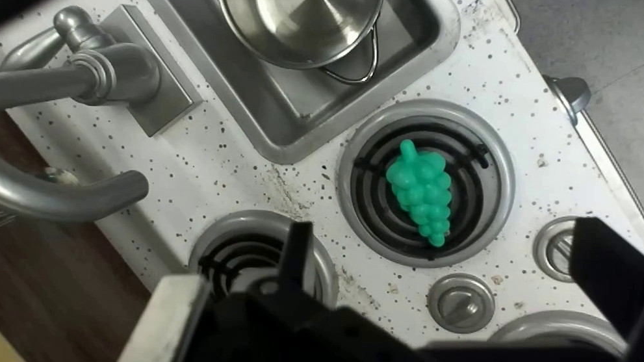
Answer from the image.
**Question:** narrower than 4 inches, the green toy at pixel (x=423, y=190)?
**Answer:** Yep.

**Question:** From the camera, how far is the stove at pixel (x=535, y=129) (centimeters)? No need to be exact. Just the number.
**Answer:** 36

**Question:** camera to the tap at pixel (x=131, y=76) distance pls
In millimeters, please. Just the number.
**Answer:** 343

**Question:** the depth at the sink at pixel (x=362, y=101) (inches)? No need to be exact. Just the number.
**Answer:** 15

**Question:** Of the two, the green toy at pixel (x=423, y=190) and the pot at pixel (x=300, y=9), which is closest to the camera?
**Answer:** green toy

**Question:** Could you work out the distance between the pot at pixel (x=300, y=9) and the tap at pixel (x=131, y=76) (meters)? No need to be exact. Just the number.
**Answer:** 0.14

